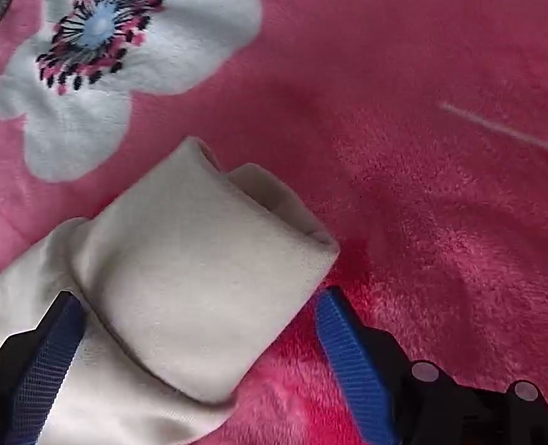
Distance from the spot at (498, 364) to the cream sleeve located at (188, 272) (centimetres)? Round it. Just the number.
11

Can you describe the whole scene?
A soft, deep pink blanket fills the background, with a large pale flower printed near the top left. A piece of cream fabric with a folded end reaches in from the lower left. Black gripper fingers with ribbed blue pads are visible at the bottom left and bottom right.

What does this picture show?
A folded piece of cream fabric lies on a pink floral blanket between two gripper fingers with blue pads.

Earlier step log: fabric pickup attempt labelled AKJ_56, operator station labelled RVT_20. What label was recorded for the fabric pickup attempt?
The fabric pickup attempt was labelled AKJ_56.

Okay, the spot at (244, 96) versus the spot at (483, 403): which one's closer to the camera?
spot at (483, 403)

Estimate depth: the pink floral blanket located at (452, 96). I need it in centimetres. Round it. Just the number.
14

Distance of the cream sleeve located at (188, 272) from the lens (centimetres)? Round it. Just the number.
11

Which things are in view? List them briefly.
Cream cloth, pink floral blanket, gripper fingers

